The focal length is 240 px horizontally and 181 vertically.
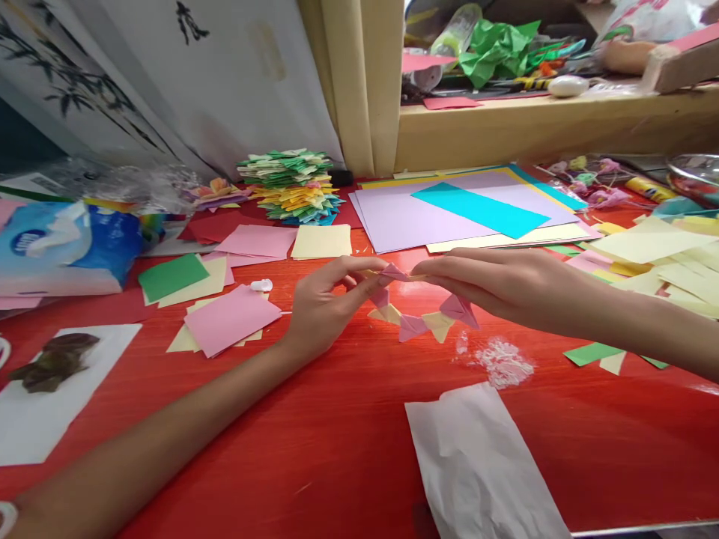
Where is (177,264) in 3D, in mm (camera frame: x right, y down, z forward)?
(-244, -8, 346)

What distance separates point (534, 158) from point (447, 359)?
0.554 meters

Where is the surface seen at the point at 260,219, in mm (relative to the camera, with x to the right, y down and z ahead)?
(-155, -106, 399)

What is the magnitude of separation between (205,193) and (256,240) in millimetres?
170

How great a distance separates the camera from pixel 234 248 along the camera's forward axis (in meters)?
0.351

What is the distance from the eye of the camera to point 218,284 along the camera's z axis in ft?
1.016

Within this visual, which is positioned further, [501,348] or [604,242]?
[604,242]

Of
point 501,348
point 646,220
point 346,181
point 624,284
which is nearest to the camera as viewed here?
point 501,348

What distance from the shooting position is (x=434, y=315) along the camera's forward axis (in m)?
0.194

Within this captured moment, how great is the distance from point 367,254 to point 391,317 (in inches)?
5.38

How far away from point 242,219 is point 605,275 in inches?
19.84

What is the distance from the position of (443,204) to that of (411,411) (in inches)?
14.37

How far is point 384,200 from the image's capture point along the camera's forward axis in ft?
1.336

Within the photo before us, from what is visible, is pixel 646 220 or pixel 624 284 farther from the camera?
pixel 646 220

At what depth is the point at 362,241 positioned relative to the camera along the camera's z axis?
1.129ft

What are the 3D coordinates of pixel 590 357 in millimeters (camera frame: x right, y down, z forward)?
(204, 103, 188)

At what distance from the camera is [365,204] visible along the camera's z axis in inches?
15.95

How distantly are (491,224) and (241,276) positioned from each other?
1.167 ft

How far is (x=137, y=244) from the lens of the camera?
0.351 metres

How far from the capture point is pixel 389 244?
0.328 m

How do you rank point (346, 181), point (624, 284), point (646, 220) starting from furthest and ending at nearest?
point (346, 181)
point (646, 220)
point (624, 284)

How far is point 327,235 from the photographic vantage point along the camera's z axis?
353 mm

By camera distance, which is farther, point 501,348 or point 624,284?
point 624,284
